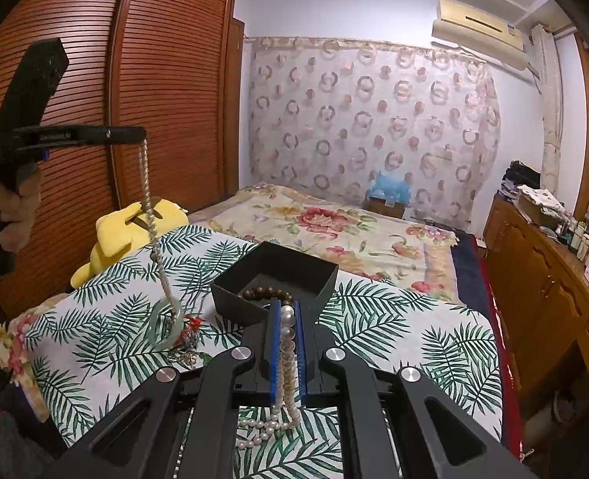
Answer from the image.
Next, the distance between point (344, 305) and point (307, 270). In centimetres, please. 7.6 cm
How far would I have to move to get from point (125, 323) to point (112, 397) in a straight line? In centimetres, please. 12.4 cm
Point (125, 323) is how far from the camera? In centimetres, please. 27.4 cm
